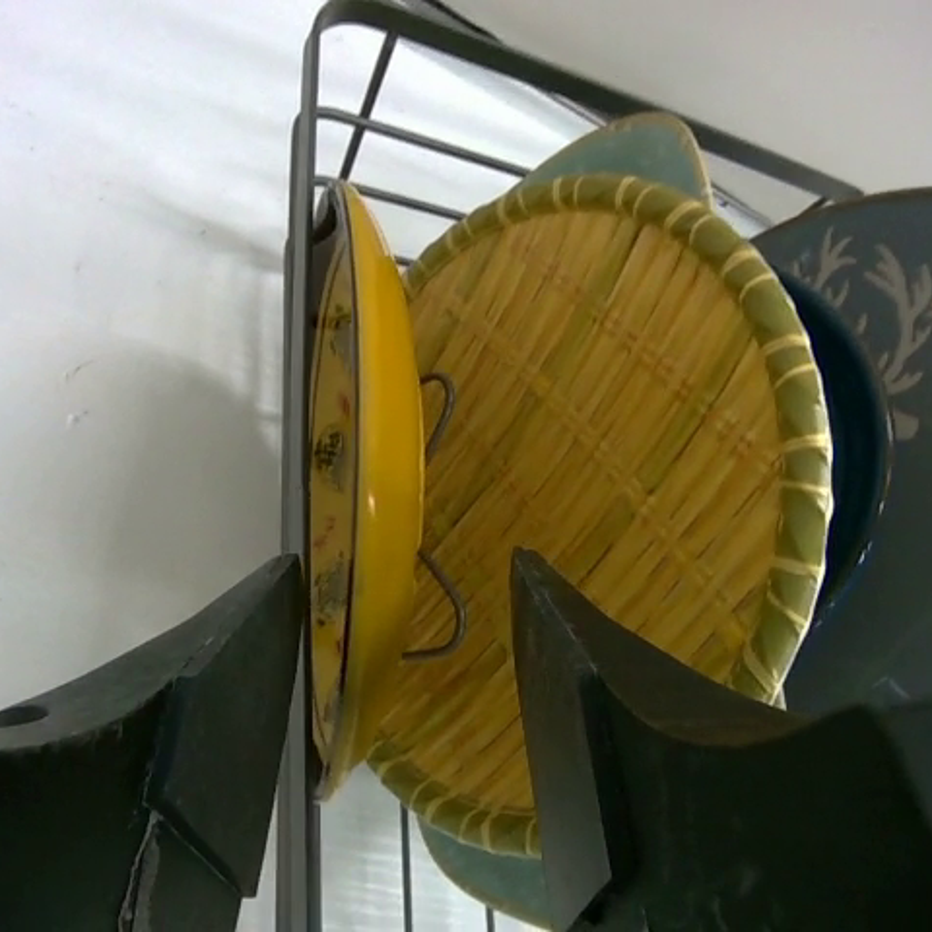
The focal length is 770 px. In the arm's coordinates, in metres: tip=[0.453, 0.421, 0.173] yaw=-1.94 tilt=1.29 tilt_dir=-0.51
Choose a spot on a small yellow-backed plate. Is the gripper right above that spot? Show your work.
Small yellow-backed plate: at (356, 486)
Spot straight below the gripper: (406, 570)
Offset right in the picture ≈ -0.018 m
Offset up in the picture ≈ 0.007 m
Picture right, in the arm's axes = (cos(yaw), sin(yaw)) = (cos(-1.94), sin(-1.94)) = (-0.361, -0.933)
Picture up, in the arm's axes = (-sin(yaw), cos(yaw)) = (0.933, -0.361)
Move = offset right · picture right + offset up · picture up = -0.018 · (-0.361, -0.933) + 0.007 · (0.933, -0.361) = (0.013, 0.014) m
New position = tip + move = (0.453, 0.421) + (0.013, 0.014) = (0.466, 0.435) m
Distance to move = √(0.013² + 0.014²) = 0.019 m
Lined up (within 0.02 m)? 0.019 < 0.02, so yes
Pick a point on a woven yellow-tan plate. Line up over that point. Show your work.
Woven yellow-tan plate: at (626, 428)
Spot straight below the gripper: (406, 570)
Offset right in the picture ≈ 0.056 m
Offset up in the picture ≈ 0.040 m
Picture right, in the arm's axes = (cos(yaw), sin(yaw)) = (cos(-1.94), sin(-1.94)) = (-0.361, -0.933)
Picture up, in the arm's axes = (-sin(yaw), cos(yaw)) = (0.933, -0.361)
Move = offset right · picture right + offset up · picture up = 0.056 · (-0.361, -0.933) + 0.040 · (0.933, -0.361) = (0.017, -0.067) m
New position = tip + move = (0.453, 0.421) + (0.017, -0.067) = (0.470, 0.354) m
Distance to move = √(0.017² + (-0.067)²) = 0.069 m
Lined up before moving (within 0.02 m)? 0.069 ≥ 0.02, so no
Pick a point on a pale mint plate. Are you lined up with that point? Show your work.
Pale mint plate: at (635, 146)
Spot straight below the gripper: (406, 570)
Offset right in the picture ≈ 0.061 m
Offset up in the picture ≈ 0.120 m
Picture right, in the arm's axes = (cos(yaw), sin(yaw)) = (cos(-1.94), sin(-1.94)) = (-0.361, -0.933)
Picture up, in the arm's axes = (-sin(yaw), cos(yaw)) = (0.933, -0.361)
Move = offset right · picture right + offset up · picture up = 0.061 · (-0.361, -0.933) + 0.120 · (0.933, -0.361) = (0.090, -0.100) m
New position = tip + move = (0.453, 0.421) + (0.090, -0.100) = (0.543, 0.321) m
Distance to move = √(0.090² + (-0.100)²) = 0.135 m
Lined up (within 0.02 m)? 0.135 ≥ 0.02, so no
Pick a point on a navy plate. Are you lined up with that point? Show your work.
Navy plate: at (853, 457)
Spot straight below the gripper: (406, 570)
Offset right in the picture ≈ 0.111 m
Offset up in the picture ≈ 0.034 m
Picture right, in the arm's axes = (cos(yaw), sin(yaw)) = (cos(-1.94), sin(-1.94)) = (-0.361, -0.933)
Picture up, in the arm's axes = (-sin(yaw), cos(yaw)) = (0.933, -0.361)
Move = offset right · picture right + offset up · picture up = 0.111 · (-0.361, -0.933) + 0.034 · (0.933, -0.361) = (-0.008, -0.116) m
New position = tip + move = (0.453, 0.421) + (-0.008, -0.116) = (0.445, 0.305) m
Distance to move = √((-0.008)² + (-0.116)²) = 0.116 m
Lined up (within 0.02 m)? 0.116 ≥ 0.02, so no
